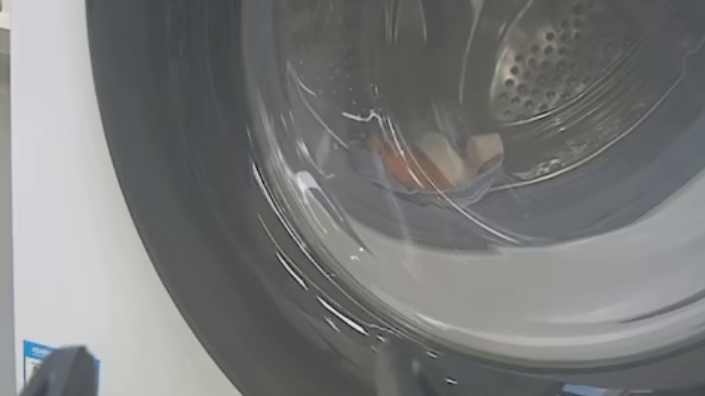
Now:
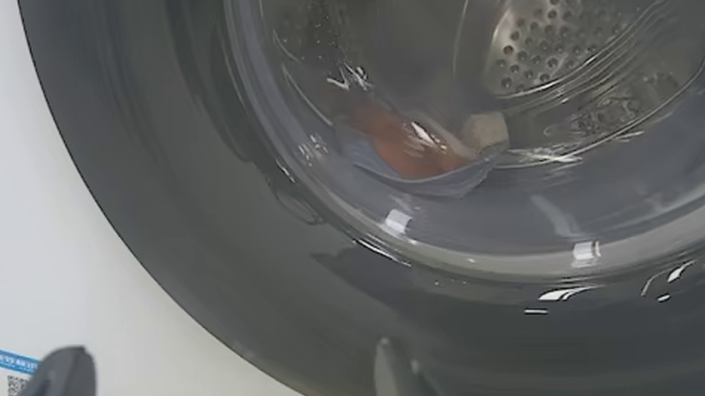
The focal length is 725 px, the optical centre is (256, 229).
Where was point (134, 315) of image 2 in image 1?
[177, 315]
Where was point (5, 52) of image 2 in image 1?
[74, 86]
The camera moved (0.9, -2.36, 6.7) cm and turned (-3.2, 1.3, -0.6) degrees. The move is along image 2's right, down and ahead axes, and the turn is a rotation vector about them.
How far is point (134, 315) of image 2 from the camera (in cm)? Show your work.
In image 1: (177, 315)
Lens distortion: small
With the camera's turn undone = (177, 315) rotated by (3.2, -1.3, 0.6) degrees = (160, 273)
Disparity in y = 273 - 315 = -42 px
Pixels from centre = 273 - 229 = 44 px
Depth = (focal length * move down - pixels from centre * move ahead) / disparity = (725 * (-2.36) - 44 * 6.7) / (-42) = (-1711 - 294.8) / (-42) = -2005.8 / (-42) = 47.8 cm
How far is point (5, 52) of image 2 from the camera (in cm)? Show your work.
In image 1: (74, 86)
Lens distortion: small
With the camera's turn undone = (74, 86) rotated by (3.2, -1.3, 0.6) degrees = (56, 40)
Disparity in x = 56 - 5 = 51 px
Pixels from centre = 56 - 256 = -200 px
Depth = (focal length * move right - pixels from centre * move ahead) / disparity = (725 * 0.9 - (-200) * 6.7) / 51 = (652.5 - (-1340)) / 51 = 1992.5 / 51 = 39.1 cm
